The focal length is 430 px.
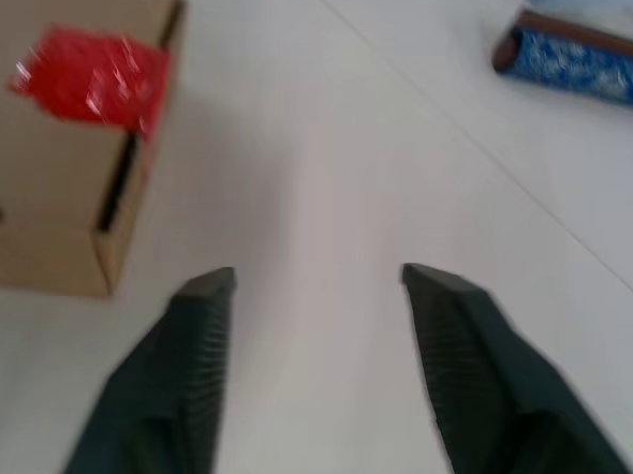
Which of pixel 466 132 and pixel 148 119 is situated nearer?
pixel 148 119

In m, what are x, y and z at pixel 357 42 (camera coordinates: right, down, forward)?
(0.032, -0.151, 0.333)

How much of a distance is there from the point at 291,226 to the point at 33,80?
0.127m

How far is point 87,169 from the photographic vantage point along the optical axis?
144 millimetres

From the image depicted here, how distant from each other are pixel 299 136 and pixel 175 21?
9.2 centimetres

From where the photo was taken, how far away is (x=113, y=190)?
0.477ft

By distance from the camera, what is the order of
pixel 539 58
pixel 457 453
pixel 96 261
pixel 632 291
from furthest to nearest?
pixel 539 58
pixel 632 291
pixel 96 261
pixel 457 453

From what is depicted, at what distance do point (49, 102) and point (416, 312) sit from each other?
152 mm

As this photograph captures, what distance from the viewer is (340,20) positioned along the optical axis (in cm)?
34.2

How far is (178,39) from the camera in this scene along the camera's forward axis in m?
0.207

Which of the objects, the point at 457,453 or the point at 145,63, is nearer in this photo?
the point at 457,453

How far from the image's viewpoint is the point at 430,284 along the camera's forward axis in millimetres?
87

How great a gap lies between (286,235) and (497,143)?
184mm

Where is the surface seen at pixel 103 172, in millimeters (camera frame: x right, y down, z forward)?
(-74, -22, 144)

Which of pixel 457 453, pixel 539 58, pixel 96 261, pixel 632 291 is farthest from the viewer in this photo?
pixel 539 58

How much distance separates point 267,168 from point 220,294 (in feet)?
0.544

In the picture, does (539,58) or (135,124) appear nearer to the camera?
(135,124)

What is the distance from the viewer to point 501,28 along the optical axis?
40.6 cm

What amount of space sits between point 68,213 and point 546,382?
5.40 inches

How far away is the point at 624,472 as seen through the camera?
5.6 centimetres

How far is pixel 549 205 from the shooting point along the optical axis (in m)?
0.290

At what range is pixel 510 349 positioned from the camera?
0.215ft

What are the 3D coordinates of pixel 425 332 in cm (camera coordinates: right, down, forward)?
(2.2, 2.0, 8.9)
